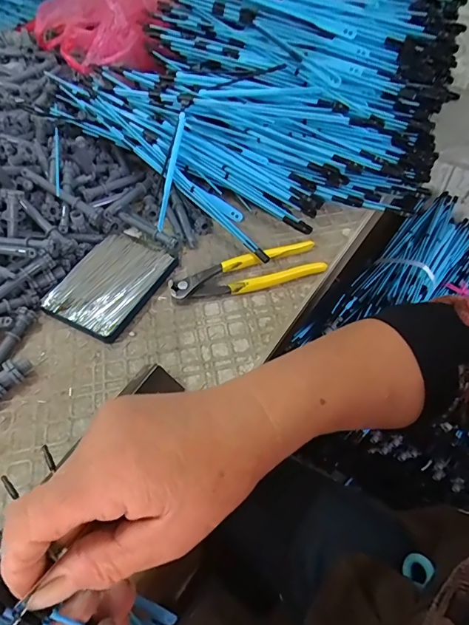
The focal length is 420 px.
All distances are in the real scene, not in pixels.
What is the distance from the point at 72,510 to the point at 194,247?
14.36 inches

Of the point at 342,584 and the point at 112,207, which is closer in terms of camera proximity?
the point at 342,584

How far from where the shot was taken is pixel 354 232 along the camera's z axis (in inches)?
19.65

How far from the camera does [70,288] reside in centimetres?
45.2

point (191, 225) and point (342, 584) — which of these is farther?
point (191, 225)

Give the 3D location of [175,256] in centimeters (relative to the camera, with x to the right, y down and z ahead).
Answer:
(-6.6, -6.3, 47.5)

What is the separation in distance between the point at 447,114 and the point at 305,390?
0.60 m

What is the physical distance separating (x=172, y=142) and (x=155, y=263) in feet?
0.49

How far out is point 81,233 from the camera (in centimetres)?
49.1

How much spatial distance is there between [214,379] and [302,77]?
0.36 meters

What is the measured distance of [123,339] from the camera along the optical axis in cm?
41.7

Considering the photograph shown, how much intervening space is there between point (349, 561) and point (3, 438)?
1.113ft

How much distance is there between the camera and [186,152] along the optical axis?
1.664 ft

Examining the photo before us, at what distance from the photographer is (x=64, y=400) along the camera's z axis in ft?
1.25

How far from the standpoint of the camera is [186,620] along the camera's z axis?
907 mm

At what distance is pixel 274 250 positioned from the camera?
0.47 m

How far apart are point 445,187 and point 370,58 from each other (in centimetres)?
40.7

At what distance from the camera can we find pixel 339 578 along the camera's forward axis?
387 mm

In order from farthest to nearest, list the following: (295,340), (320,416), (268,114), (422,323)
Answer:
(295,340) > (268,114) > (422,323) > (320,416)

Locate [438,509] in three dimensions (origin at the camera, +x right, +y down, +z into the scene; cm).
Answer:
(23.9, 23.1, 49.4)

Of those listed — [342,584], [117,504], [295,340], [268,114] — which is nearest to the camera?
[117,504]

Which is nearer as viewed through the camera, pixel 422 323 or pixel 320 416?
pixel 320 416

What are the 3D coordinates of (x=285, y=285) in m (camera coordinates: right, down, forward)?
(0.055, -0.029, 0.450)
